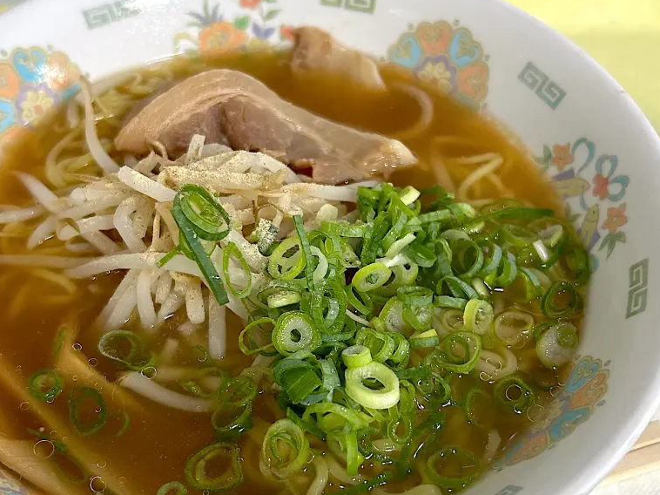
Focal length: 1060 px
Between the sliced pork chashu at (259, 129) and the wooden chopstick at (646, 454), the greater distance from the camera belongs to the sliced pork chashu.
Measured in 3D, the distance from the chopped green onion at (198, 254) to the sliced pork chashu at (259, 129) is 7 cm.
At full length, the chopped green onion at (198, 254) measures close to 3 cm.
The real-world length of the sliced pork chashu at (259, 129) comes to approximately 9 cm.
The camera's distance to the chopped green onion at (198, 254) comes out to 29 cm.
